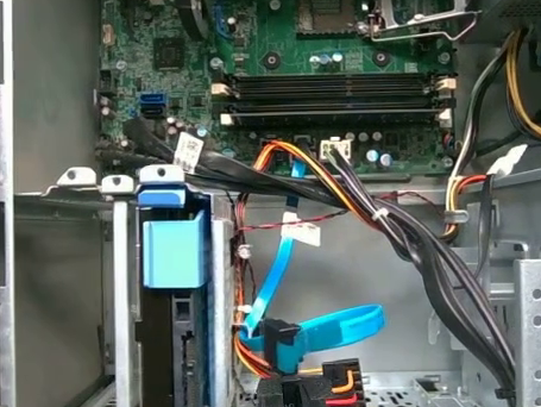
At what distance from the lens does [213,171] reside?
0.859 ft

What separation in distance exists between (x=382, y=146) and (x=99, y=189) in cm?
19.7

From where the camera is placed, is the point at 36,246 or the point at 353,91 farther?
the point at 353,91

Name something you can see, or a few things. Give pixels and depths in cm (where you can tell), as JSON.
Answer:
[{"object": "blue data cable", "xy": [331, 327]}, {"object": "black power connector", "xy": [303, 395], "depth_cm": 14.7}, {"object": "disk", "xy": [171, 331], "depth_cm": 18.8}]

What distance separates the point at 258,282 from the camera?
1.102 feet

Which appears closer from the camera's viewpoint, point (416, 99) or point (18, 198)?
point (18, 198)

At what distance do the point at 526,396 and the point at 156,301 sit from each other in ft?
0.479

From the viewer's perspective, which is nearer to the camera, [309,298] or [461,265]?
[461,265]

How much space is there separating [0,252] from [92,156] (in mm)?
146

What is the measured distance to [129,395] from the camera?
185 millimetres

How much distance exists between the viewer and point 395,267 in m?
0.340

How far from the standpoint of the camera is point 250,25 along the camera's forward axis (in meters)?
0.330

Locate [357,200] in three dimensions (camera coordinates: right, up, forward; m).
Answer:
(0.049, 0.002, 0.269)

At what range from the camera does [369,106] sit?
31.9cm

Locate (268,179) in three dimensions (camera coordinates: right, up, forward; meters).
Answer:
(-0.001, 0.013, 0.261)

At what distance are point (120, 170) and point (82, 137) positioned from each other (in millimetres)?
34

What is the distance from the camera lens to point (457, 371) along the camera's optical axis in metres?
0.335

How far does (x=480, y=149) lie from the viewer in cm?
33.4
